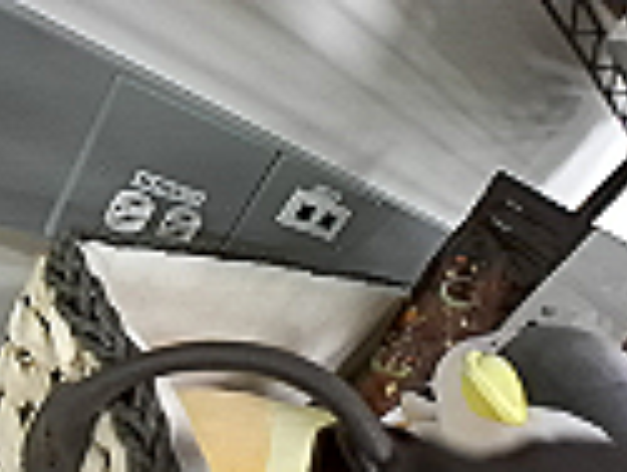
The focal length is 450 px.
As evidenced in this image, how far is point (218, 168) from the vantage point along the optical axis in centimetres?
31.7

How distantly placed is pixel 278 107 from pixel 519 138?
317 mm

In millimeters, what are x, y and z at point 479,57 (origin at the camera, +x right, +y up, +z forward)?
(155, 168, 445)

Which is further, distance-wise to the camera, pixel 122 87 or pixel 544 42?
pixel 544 42

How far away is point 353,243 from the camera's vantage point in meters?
0.44

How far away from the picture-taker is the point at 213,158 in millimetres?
310

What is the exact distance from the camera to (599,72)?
47.0 cm

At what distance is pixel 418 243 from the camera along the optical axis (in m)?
0.50

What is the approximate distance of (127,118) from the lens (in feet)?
0.87

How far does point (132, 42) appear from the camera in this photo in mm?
287

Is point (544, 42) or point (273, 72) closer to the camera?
point (273, 72)

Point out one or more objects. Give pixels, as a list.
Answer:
- dark loop handle [213, 359]

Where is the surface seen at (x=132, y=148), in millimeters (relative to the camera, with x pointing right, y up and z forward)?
(-115, 56, 278)

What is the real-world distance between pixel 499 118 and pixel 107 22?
1.321 ft

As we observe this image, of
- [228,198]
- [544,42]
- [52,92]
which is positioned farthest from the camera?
[544,42]

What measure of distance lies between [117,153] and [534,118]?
46.1 cm

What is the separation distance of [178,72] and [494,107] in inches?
13.31

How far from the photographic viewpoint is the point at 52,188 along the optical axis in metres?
0.27
